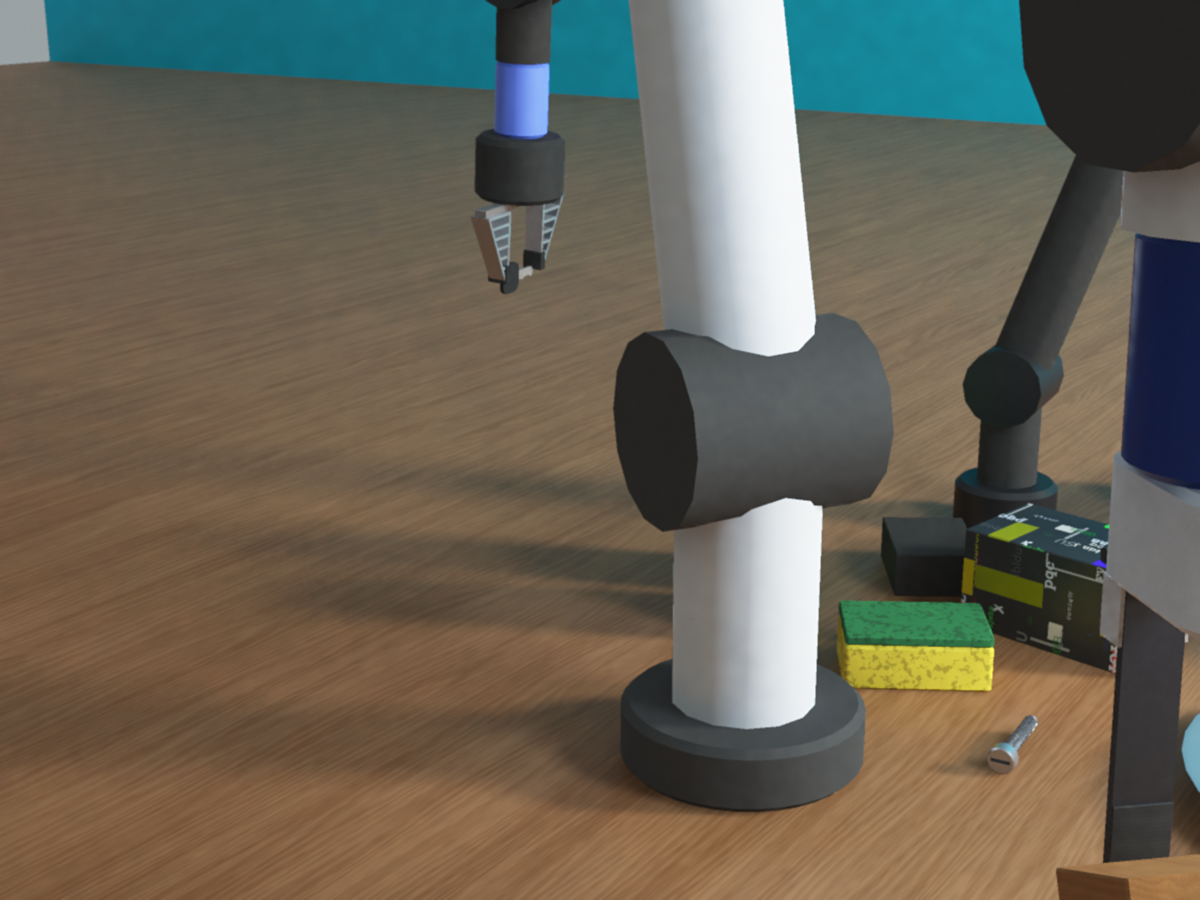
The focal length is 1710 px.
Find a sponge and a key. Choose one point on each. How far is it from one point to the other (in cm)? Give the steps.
Sponge: at (915, 646), depth ≈ 99.0 cm
Key: at (515, 277), depth ≈ 142.4 cm
Gap in the image plane ≈ 36.1 cm
Depth gap = 142.4 − 99.0 = 43.4 cm
Total distance = √(gap in the image plane² + depth gap²) = √(36.1² + 43.4²) = 56.5 cm
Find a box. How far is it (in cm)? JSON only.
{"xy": [924, 555], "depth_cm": 112.9}
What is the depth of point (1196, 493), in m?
0.53
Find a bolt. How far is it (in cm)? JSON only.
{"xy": [1008, 750], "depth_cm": 89.5}
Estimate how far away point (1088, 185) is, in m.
1.16
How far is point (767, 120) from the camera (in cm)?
82.7
